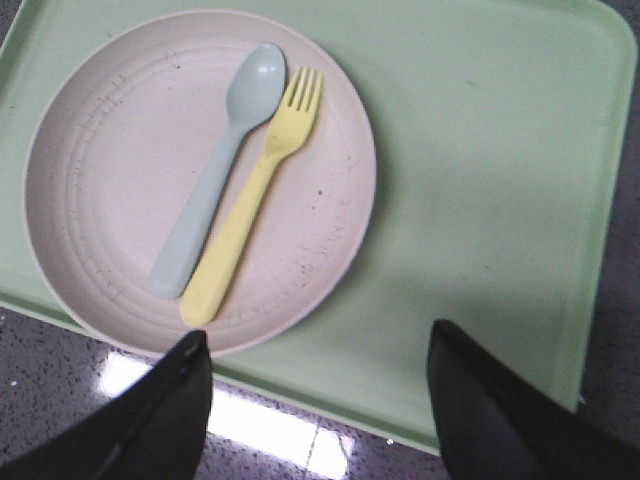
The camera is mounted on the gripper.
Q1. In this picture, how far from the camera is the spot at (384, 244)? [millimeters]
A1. Estimated at 277 mm.

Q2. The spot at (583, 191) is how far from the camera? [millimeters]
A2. The spot at (583, 191) sits about 272 mm away.

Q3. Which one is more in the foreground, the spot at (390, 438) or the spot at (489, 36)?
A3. I'd say the spot at (390, 438).

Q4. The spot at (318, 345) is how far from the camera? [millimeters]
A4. Close to 268 mm.

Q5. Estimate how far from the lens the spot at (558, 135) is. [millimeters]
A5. About 280 mm from the camera.

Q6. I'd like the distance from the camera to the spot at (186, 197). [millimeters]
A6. It's roughly 290 mm from the lens.

